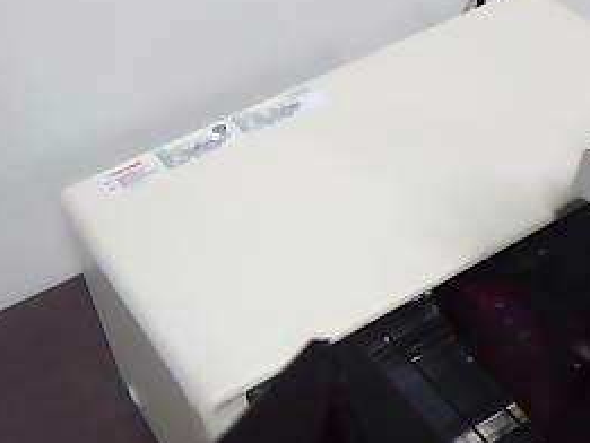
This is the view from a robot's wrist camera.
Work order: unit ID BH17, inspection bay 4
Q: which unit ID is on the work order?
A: The unit ID is BH17.
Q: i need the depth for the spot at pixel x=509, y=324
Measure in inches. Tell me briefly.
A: The spot at pixel x=509, y=324 sits 23.6 in from the camera.
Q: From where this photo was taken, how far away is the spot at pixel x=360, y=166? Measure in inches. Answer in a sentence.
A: Looking through the camera, the spot at pixel x=360, y=166 is about 23.4 in away.
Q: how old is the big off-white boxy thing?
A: I can't tell its age from the photo.
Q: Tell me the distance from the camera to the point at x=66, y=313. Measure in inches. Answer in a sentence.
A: The distance between the lens and the point at x=66, y=313 is 33.7 in.
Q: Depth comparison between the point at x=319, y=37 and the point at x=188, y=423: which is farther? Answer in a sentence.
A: In this photo, of the point at x=319, y=37 and the point at x=188, y=423, the more distant one is the point at x=319, y=37.
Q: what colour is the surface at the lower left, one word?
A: Brown
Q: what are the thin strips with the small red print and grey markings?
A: They look like printed labels or stickers.
